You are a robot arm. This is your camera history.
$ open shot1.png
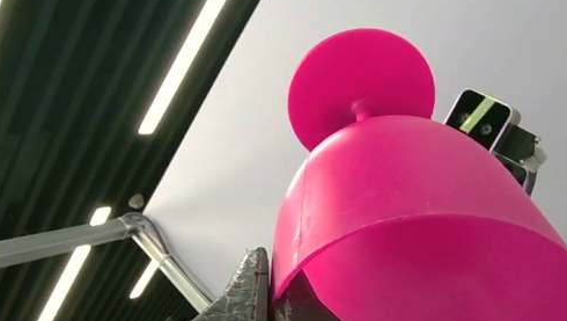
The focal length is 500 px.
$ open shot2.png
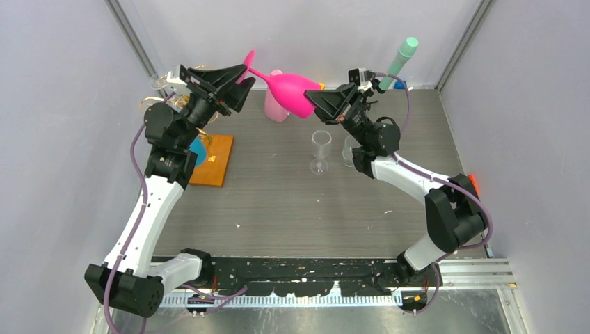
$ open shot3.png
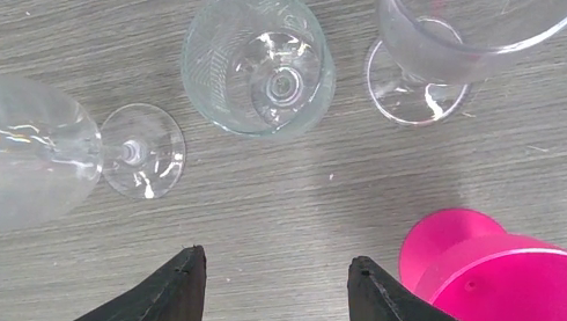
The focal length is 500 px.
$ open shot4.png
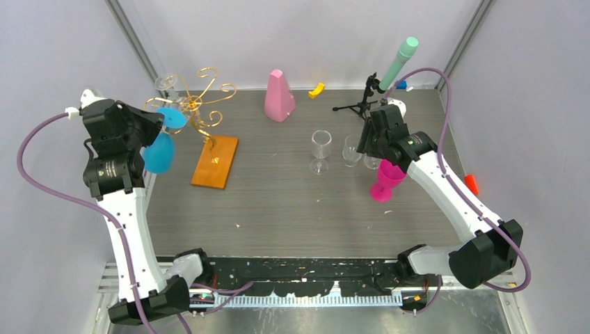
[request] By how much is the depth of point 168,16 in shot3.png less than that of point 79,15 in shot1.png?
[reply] 1.67 meters.
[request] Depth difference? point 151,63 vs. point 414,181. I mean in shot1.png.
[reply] ~2.32 meters.
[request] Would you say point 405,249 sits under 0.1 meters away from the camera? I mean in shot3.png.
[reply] No.
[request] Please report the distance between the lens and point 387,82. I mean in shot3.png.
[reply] ~0.33 meters.
